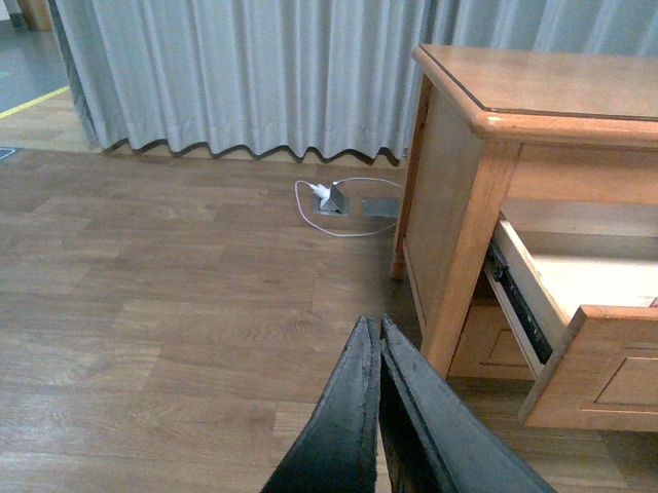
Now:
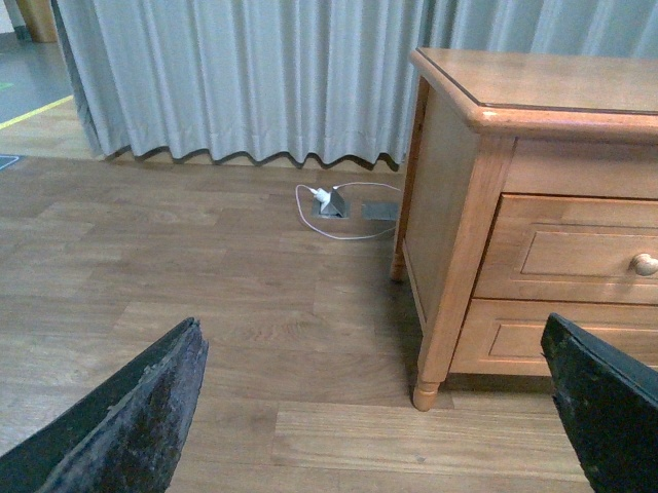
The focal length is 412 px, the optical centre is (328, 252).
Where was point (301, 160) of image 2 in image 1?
[301, 154]
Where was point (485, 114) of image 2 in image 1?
[490, 119]
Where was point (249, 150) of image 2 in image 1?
[248, 144]
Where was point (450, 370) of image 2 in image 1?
[450, 373]
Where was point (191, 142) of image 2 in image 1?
[190, 135]
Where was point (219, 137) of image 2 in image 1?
[218, 130]
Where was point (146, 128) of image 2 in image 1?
[144, 122]
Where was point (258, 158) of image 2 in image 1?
[257, 152]
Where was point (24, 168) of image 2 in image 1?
[20, 161]
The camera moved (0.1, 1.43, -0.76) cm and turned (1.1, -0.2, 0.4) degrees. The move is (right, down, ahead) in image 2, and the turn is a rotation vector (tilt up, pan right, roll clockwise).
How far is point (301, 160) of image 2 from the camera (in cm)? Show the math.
Same point in image 1: (301, 154)
Lens distortion: small
Without the rotation = (301, 154) rotated by (-1.1, 0.2, -0.4) degrees = (302, 163)
Shift in y = 163 - 160 = 3 px, too small to triangulate
Estimated depth ≈ 155.0 cm
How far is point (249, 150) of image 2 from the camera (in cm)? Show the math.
Same point in image 1: (248, 144)
Lens distortion: small
Without the rotation = (248, 144) rotated by (-1.1, 0.2, -0.4) degrees = (249, 153)
Shift in y = 153 - 150 = 3 px, too small to triangulate
Estimated depth ≈ 153.7 cm
